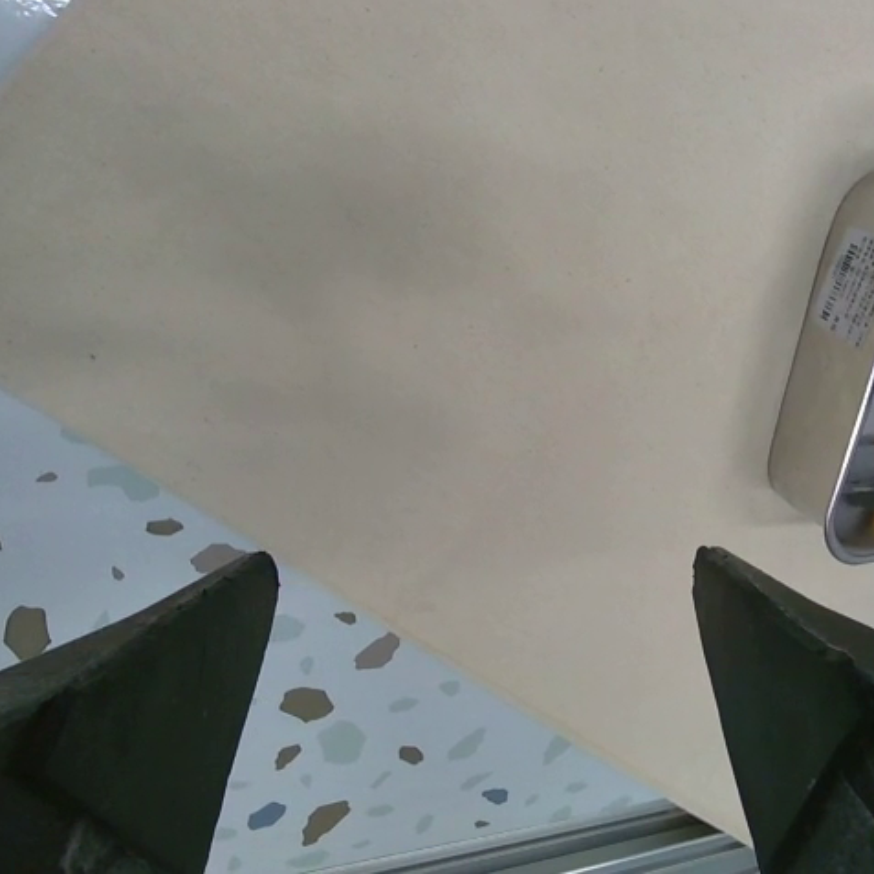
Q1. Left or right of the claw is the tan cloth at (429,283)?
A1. Left!

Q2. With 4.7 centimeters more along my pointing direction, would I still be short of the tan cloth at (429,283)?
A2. Yep.

